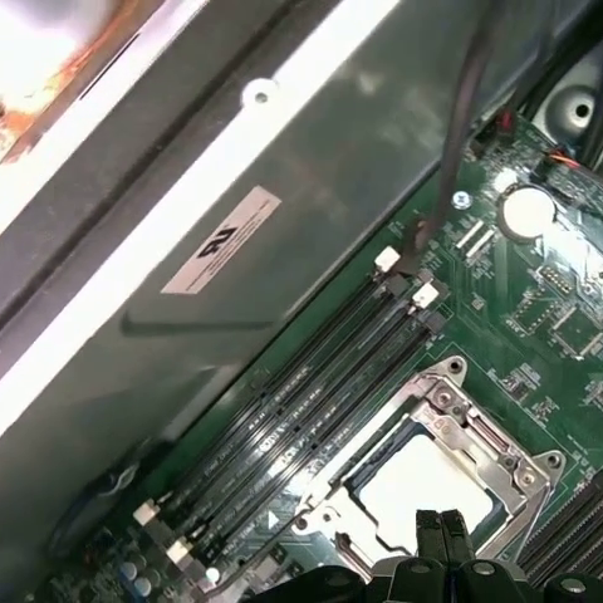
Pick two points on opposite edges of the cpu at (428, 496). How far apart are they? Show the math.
True size ≈ 4.3 cm
Endpoints: (385, 540), (459, 467)
Size in pixels = sqrt((459 - 385)^2 + (540 - 467)^2) = 104 px
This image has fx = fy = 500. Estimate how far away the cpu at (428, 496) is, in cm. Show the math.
Distance = focal length * true size / size in pixels = 500 * 4.3 / 104 = 20.7 cm
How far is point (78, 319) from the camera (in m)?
0.067
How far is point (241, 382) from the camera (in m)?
0.217
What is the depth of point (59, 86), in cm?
24.3
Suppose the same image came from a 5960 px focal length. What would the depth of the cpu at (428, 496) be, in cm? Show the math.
Distance = focal length * true size / size in pixels = 5960 * 4.3 / 104 = 246.4 cm
